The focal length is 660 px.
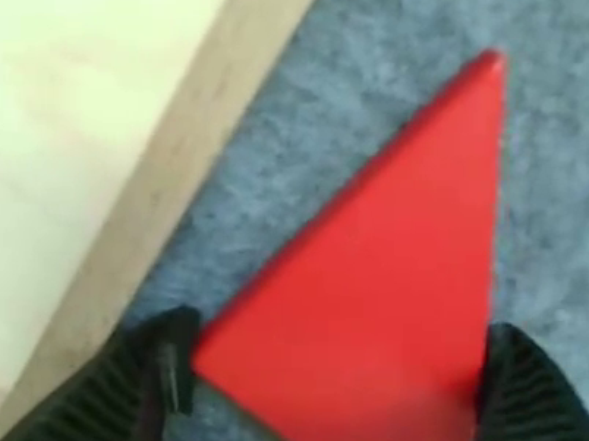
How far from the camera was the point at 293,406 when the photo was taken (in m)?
0.11

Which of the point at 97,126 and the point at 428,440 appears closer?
the point at 97,126

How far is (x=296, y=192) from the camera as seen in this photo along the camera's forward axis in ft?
0.31

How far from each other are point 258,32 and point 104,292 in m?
0.04

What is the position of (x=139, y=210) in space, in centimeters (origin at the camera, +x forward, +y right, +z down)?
(8.8, -2.1, -0.1)

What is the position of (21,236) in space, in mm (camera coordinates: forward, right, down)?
(95, -40, 2)

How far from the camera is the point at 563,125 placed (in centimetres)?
9.0

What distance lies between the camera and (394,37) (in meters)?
0.09

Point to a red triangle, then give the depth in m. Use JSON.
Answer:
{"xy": [378, 277], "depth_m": 0.098}

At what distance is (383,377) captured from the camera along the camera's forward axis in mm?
105

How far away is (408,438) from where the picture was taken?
0.362 ft

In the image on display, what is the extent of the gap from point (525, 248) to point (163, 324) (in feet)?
0.18

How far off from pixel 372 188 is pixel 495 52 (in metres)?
0.02

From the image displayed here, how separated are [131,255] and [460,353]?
52mm

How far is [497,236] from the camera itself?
0.10 metres

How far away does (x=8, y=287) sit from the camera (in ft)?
0.32

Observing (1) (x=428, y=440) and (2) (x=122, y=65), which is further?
(1) (x=428, y=440)
